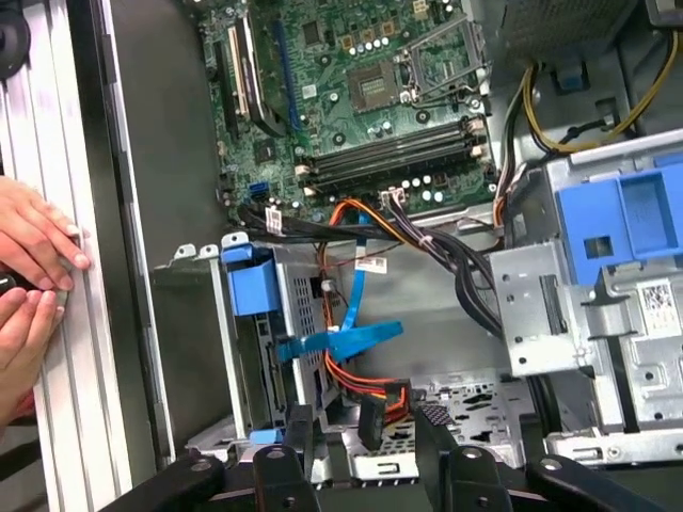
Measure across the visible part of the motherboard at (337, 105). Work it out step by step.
Physical span ≈ 24.9 cm
Edge pixels: (213, 114), (480, 95)
Span in the image = sqrt((480 - 213)^2 + (114 - 95)^2) = 268 px
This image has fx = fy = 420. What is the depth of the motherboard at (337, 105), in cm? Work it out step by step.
Depth = focal length * physical span / span in the image = 420 * 24.9 / 268 = 39.0 cm
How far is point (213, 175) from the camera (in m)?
0.395
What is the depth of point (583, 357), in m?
0.197
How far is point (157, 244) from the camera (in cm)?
27.3
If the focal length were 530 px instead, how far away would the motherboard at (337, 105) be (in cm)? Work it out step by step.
Depth = focal length * physical span / span in the image = 530 * 24.9 / 268 = 49.2 cm
